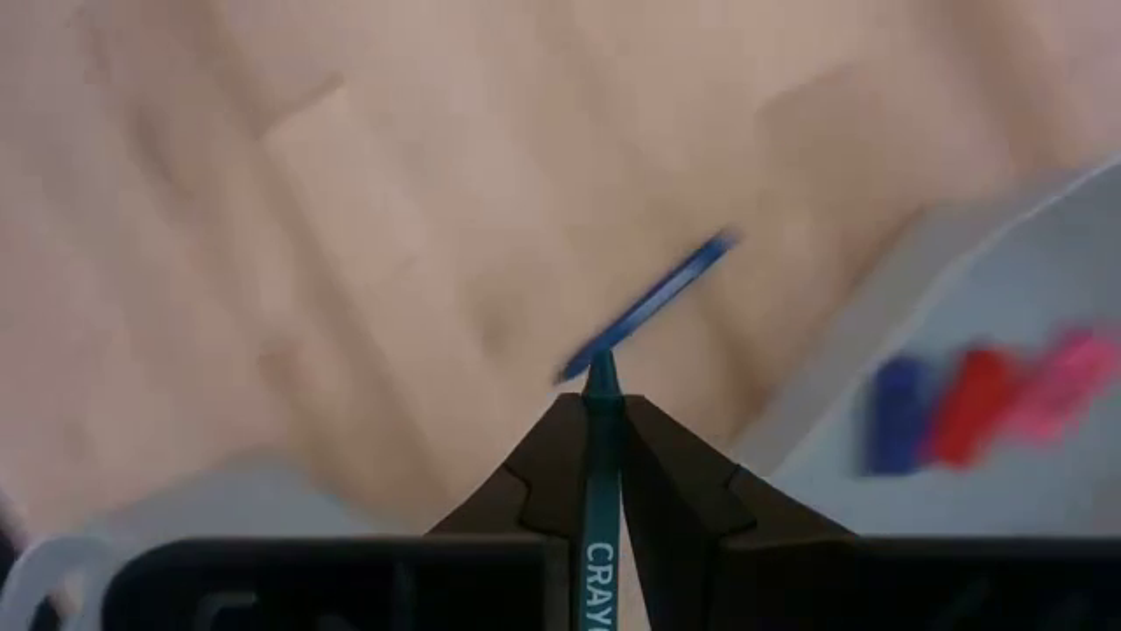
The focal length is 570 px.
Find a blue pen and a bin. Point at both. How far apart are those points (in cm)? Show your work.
Blue pen: pixel (648, 307), depth ≈ 23.1 cm
Bin: pixel (1036, 263), depth ≈ 21.7 cm
Difference in the image plane ≈ 14.9 cm
Depth difference = 23.1 - 21.7 = 1.4 cm
Total distance = √(difference in the image plane² + depth difference²) = √(14.9² + 1.4²) = 15.0 cm
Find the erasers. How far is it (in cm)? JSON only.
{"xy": [981, 402], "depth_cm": 22.3}
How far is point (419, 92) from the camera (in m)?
0.225
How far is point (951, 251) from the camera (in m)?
0.179
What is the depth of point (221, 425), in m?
0.250
